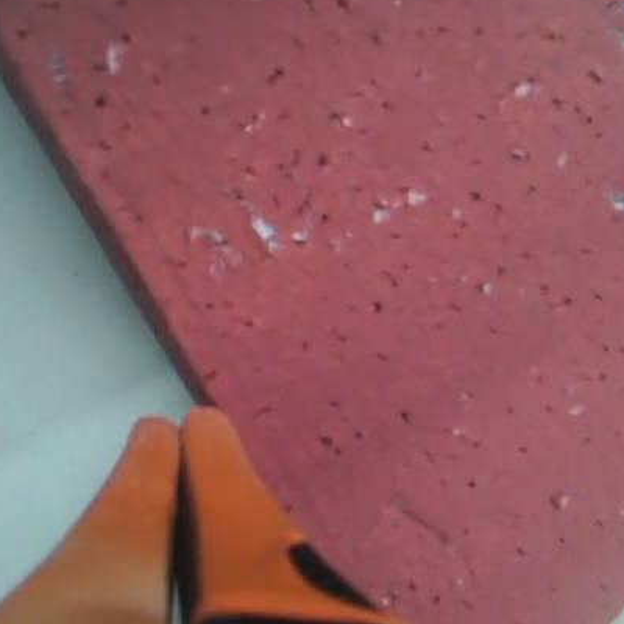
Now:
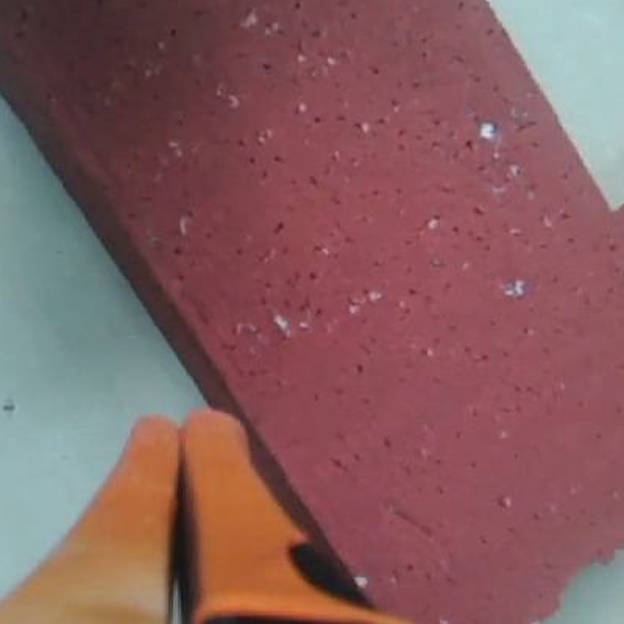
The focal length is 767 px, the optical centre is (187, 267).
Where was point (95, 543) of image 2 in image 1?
on the gripper
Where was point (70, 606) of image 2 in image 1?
on the gripper
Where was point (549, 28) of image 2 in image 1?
out of view
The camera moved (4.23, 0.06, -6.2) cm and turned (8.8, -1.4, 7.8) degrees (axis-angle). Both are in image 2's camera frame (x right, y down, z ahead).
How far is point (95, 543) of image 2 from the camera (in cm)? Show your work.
Match in image 1: it moves with the camera, so can't triangulate
Depth ≈ 8.0 cm
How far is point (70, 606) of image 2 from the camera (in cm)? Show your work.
Match in image 1: it moves with the camera, so can't triangulate
Depth ≈ 6.8 cm
